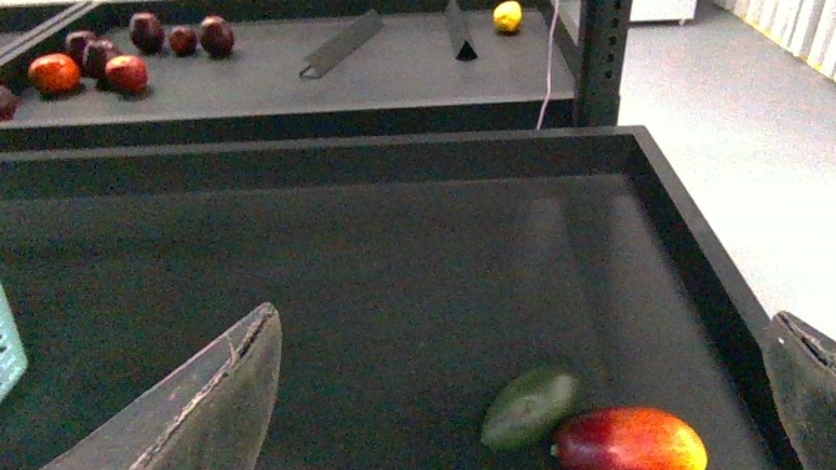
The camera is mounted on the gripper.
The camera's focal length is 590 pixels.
Grasp planning: width of the adjoining green fruit at <530, 405>? No need to be exact. -> approximately 0.05 m
What's the camera's distance to the adjoining green fruit at <530, 405>? No need to be exact. -> approximately 0.50 m
Need the adjoining green fruit at <530, 405>'s length. No need to be exact. -> approximately 0.09 m
